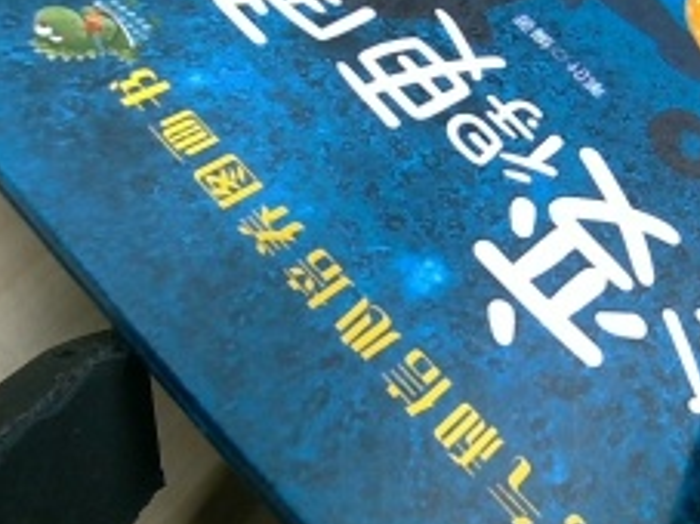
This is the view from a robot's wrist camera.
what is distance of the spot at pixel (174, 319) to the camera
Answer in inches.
Depth: 3.1 inches.

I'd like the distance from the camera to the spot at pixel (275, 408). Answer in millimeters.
It's about 75 millimeters away.

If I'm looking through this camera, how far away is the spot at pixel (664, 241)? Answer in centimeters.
Roughly 10.0 centimeters.

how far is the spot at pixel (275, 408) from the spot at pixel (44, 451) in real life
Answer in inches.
About 0.9 inches, straight-line.

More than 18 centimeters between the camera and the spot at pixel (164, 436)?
no

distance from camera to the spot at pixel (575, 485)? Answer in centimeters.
The camera is 7.7 centimeters from the spot at pixel (575, 485).

